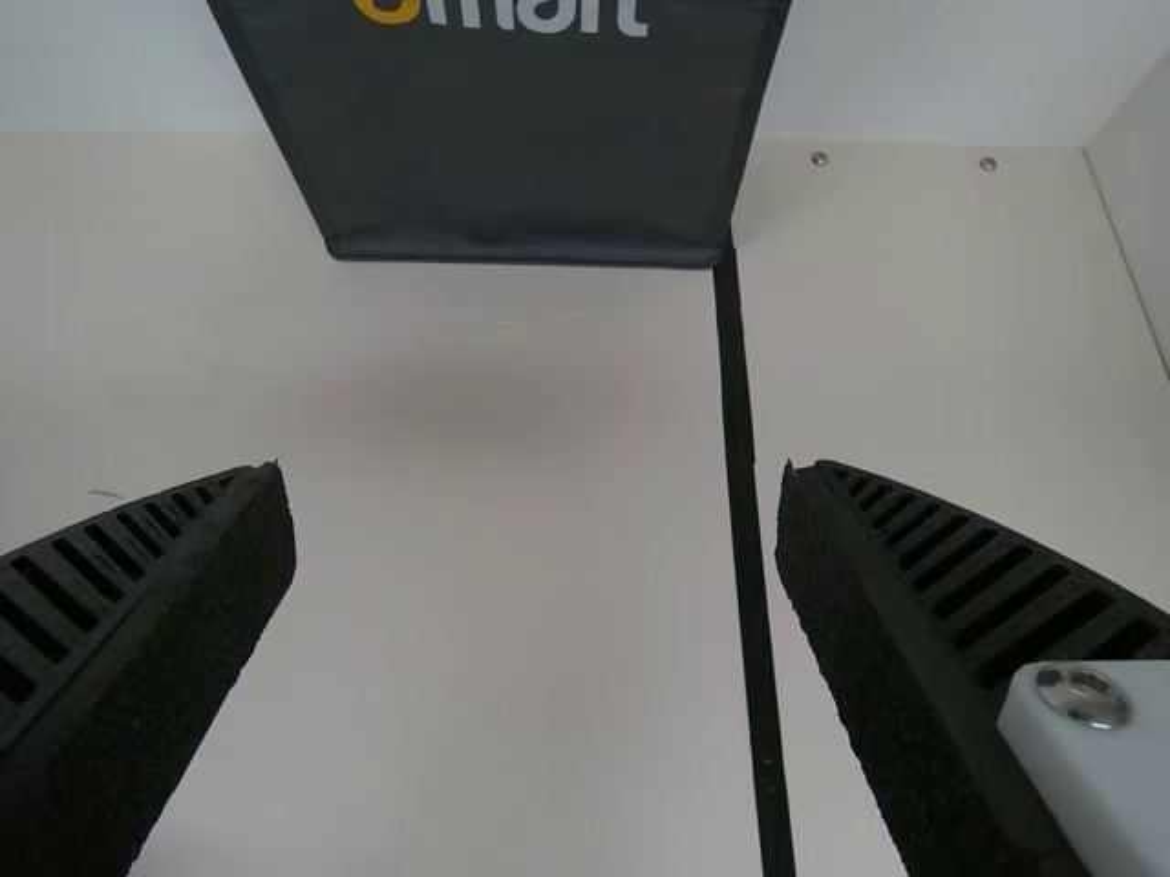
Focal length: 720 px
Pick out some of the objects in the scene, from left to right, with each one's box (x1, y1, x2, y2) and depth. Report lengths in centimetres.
- black fabric bag: [210, 0, 790, 267], 43.9 cm
- black strap: [713, 241, 795, 877], 39.2 cm

